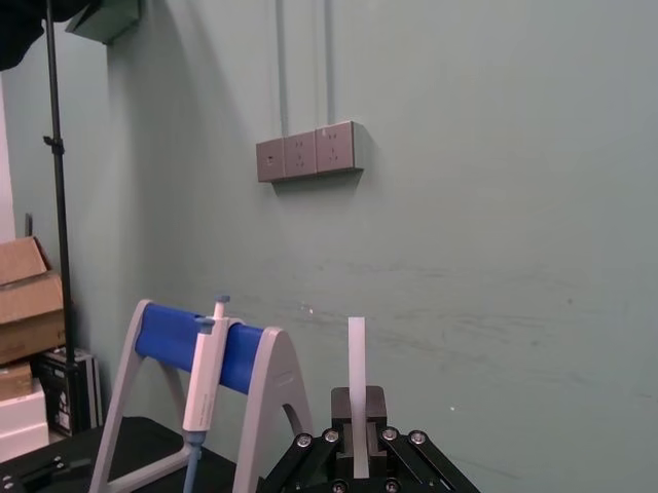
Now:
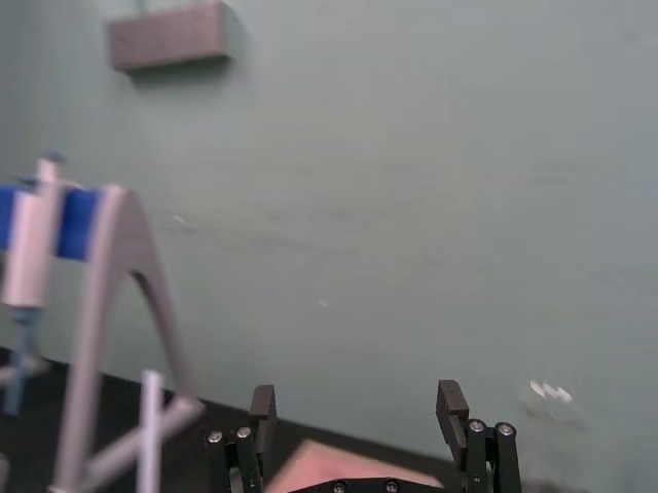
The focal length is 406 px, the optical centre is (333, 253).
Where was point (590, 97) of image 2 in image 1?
out of view
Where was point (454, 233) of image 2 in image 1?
[608, 349]
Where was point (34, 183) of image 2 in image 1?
[208, 323]
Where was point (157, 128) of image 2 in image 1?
[294, 230]
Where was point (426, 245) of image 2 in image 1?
[572, 360]
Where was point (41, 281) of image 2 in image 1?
[209, 409]
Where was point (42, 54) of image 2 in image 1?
[205, 169]
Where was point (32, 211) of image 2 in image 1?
[204, 346]
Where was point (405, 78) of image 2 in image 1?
[540, 185]
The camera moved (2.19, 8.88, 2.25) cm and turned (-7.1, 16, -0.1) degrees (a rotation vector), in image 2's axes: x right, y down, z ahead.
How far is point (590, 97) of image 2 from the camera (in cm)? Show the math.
Same point in image 1: out of view, so can't triangulate
Depth ≈ 52.8 cm
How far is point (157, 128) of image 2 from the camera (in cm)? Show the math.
Same point in image 1: (294, 230)
Lens distortion: small
With the camera's turn undone = (294, 230) rotated by (7.1, -16, 0.1) degrees = (172, 175)
Disparity in y = 175 − 128 = 47 px
Pixels from centre = 175 − 253 = -78 px
Depth = (focal length × move down − pixels from centre × move ahead) ÷ disparity = (406 × 8.88 − (-78) × 2.25) ÷ 47 = (3605.28 − (-175.5)) ÷ 47 = 3780.78 ÷ 47 = 80.4 cm
